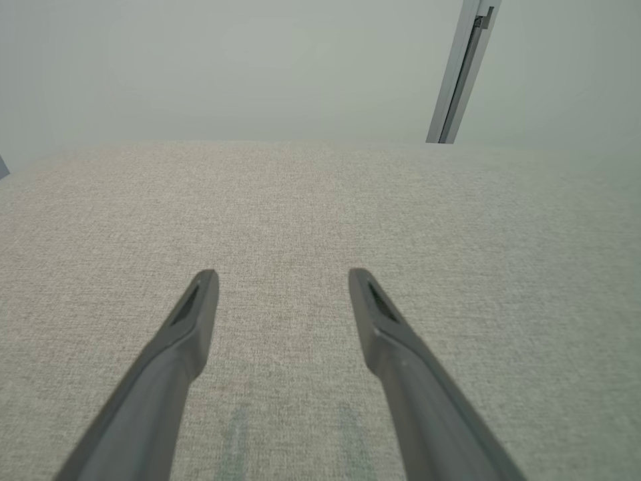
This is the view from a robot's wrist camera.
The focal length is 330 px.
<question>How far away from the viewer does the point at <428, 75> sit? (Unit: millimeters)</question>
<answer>604 mm.</answer>
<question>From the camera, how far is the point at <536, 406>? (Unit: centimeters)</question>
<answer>15.9 cm.</answer>
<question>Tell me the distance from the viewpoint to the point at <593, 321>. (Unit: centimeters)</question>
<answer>19.6 cm.</answer>
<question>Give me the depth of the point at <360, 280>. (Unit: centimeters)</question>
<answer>9.8 cm.</answer>
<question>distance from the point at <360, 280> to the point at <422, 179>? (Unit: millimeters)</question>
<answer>241 mm.</answer>
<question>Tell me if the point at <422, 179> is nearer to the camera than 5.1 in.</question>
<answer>Nope.</answer>
